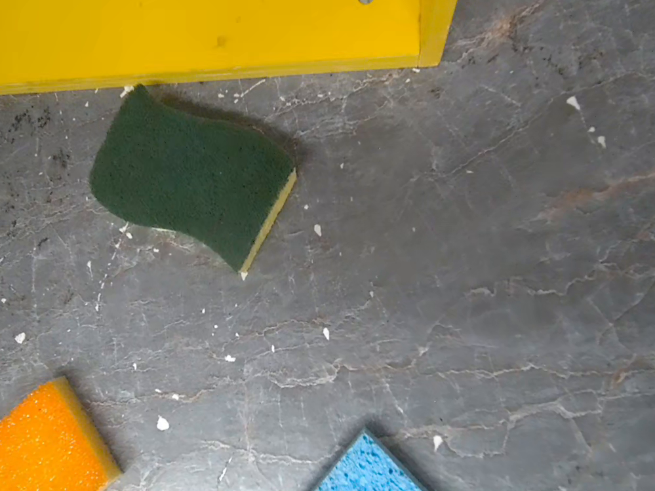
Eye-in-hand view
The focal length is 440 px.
Input: Is the green sponge lost if only the left half of the frame is kept?
Output: No
Input: In standard image coordinates, is the x value of the green sponge less than half the image width?
Output: Yes
